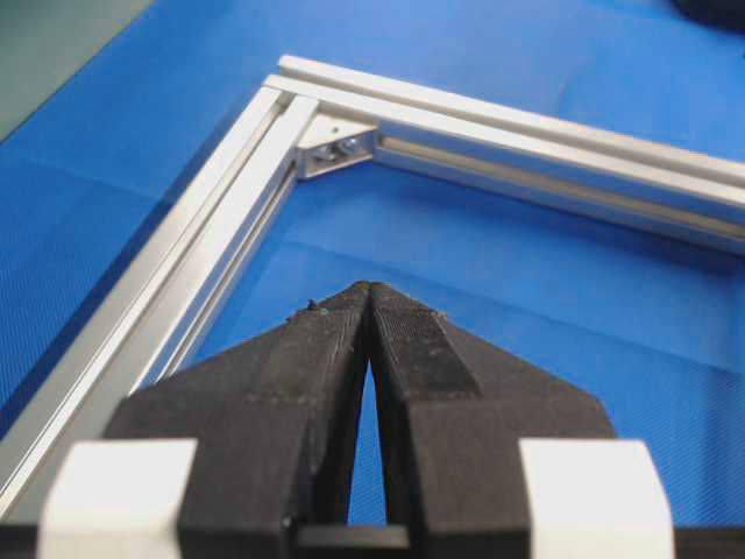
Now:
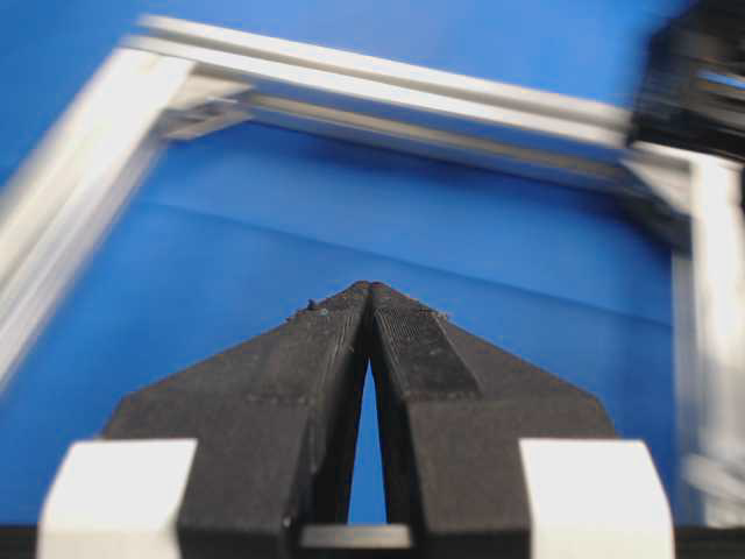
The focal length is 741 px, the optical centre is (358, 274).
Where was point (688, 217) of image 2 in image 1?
out of view
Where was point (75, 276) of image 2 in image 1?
[208, 311]
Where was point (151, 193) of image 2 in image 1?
[279, 231]
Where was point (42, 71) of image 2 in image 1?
[171, 104]
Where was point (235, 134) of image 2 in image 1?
[360, 174]
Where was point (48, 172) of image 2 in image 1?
[187, 207]
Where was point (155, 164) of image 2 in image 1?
[282, 202]
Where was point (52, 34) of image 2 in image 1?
[181, 68]
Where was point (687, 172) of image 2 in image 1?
out of view
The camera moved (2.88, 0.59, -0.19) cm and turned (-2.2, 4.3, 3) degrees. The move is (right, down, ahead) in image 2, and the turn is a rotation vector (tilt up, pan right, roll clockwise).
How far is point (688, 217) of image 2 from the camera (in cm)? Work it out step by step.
Match in image 1: out of view, so can't triangulate
Depth ≈ 30.6 cm
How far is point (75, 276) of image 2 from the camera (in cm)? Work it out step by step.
Match in image 1: (208, 311)
Lens distortion: small
Without the rotation = (208, 311) rotated by (2.2, -4.3, -3) degrees = (151, 292)
Parallax in x = 151 - 75 = 76 px
Pixels from centre = 151 - 358 = -207 px
Depth = (focal length * move right - pixels from centre * move ahead) / parallax = (741 * 2.88 - (-207) * (-0.19)) / 76 = (2134.08 - 39.33) / 76 = 2094.75 / 76 = 27.6 cm
